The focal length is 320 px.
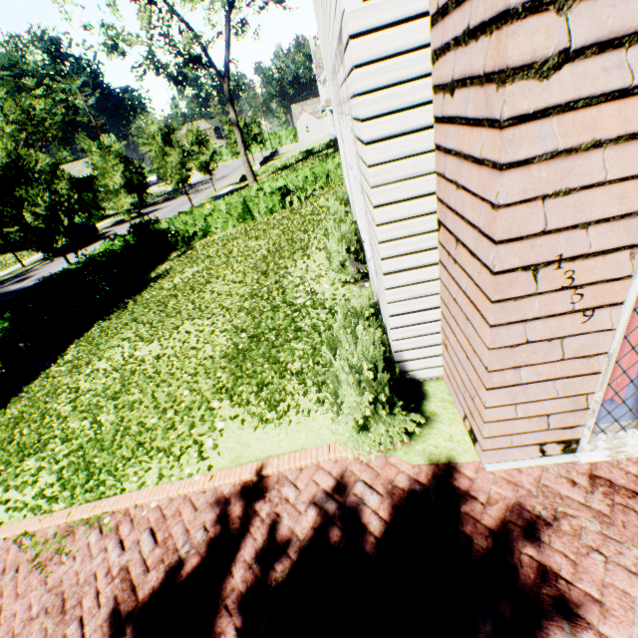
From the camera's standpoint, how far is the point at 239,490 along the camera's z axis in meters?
3.83

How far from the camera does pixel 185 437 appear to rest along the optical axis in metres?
4.72

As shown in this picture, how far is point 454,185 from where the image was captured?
2.28 meters

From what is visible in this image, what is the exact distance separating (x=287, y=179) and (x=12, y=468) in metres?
13.6

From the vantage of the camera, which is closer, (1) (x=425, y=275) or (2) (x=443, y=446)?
(1) (x=425, y=275)

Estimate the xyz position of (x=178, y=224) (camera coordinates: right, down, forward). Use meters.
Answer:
(-7.16, -4.82, 16.31)

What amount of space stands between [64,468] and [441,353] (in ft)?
20.4

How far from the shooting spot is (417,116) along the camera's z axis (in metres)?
2.44

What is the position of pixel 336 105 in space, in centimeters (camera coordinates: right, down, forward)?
(36, -442, 659)

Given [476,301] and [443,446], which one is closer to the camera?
[476,301]

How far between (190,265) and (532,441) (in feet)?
42.1

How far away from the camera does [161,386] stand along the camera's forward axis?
20.5 feet

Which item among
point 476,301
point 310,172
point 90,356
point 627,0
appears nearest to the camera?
point 627,0

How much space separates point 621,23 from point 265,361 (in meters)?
4.74

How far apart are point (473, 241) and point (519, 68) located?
95cm

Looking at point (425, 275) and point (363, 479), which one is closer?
point (425, 275)

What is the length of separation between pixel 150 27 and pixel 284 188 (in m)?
14.6

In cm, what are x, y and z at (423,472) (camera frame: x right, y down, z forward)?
(109, 160, 334)

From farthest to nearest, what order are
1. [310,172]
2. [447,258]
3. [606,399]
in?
[310,172] > [606,399] > [447,258]

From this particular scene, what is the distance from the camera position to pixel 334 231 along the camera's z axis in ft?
22.5

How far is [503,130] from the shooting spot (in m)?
1.50

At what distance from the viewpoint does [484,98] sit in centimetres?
161

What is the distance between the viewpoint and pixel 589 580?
7.72ft
